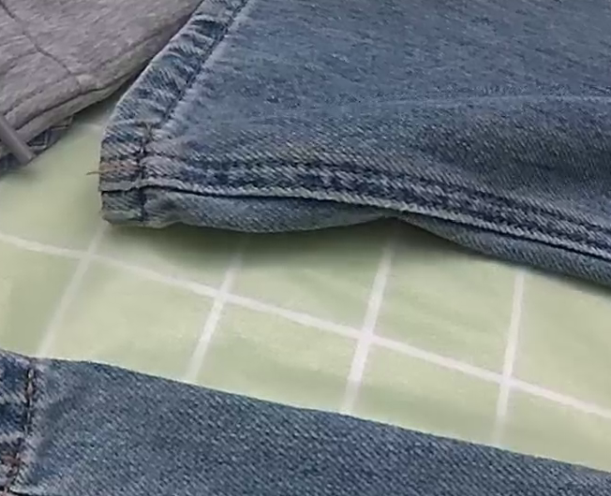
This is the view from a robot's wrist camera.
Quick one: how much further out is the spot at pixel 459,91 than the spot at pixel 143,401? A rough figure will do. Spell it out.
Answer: seventy-six millimetres
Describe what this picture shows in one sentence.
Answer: Blue denim clothing lies on a pale green surface with a white grid pattern, with a piece of grey fabric at the top left.
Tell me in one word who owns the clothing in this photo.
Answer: Unknown
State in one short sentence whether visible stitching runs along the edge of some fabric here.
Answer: Yes, stitching runs along the edge of some fabric.
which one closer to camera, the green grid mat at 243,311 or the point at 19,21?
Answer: the green grid mat
